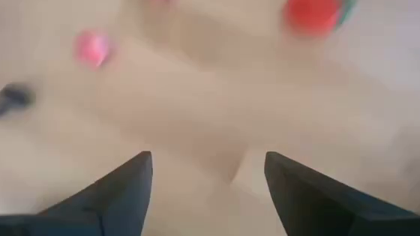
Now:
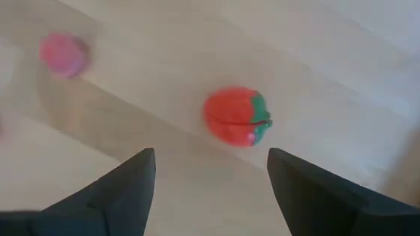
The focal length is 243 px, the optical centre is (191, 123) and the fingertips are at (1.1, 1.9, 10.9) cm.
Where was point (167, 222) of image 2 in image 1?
[252, 128]
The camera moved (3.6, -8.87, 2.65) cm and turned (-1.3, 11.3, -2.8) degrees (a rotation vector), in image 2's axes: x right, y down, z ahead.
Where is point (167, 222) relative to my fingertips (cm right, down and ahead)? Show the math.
In image 1: (252, 128)
Lens distortion: small
Without the rotation = (252, 128) rotated by (1.3, -11.3, 2.8) degrees = (203, 124)
Parallax in y = 124 − 222 = -98 px
Pixels from centre = 124 − 123 = 1 px
Depth = (focal length × move down − pixels from centre × move ahead) / parallax = (243 × (-8.87) − 1 × 2.65) / (-98) = (-2155.41 − 2.65) / (-98) = -2158.06 / (-98) = 22.0 cm
Right of the camera = (x − centre x) × depth / focal length = (167 − 191) × 22.0 / 243 = -2.2 cm
Down from the camera = (y − centre y) × depth / focal length = (222 − 123) × 22.0 / 243 = 9.0 cm
Offset = (right, down, depth) − fingertips = (-2.2, 9.0, 22.0) − (1.1, 1.9, 10.9) = (-3.3, 7.1, 11.1) cm
Between the fingers? no
